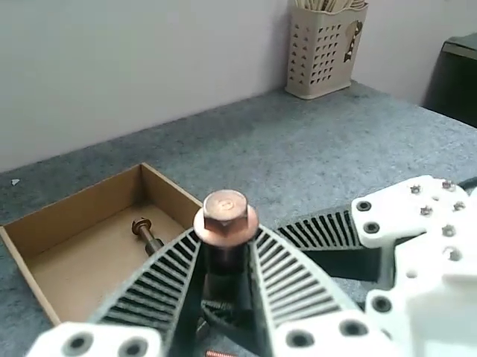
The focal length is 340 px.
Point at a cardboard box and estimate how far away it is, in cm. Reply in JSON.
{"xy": [75, 248], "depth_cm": 34.2}
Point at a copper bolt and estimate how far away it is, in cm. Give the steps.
Location: (226, 222)
Endpoints: (200, 237), (248, 204)
Size in pixels = sqrt((248 - 200)^2 + (237 - 204)^2) = 58 px
True size ≈ 2.0 cm
Depth = focal length * true size / size in pixels = 340 * 2.0 / 58 = 11.7 cm
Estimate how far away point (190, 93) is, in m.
0.55
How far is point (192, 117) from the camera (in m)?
0.58
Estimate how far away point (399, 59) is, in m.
0.82
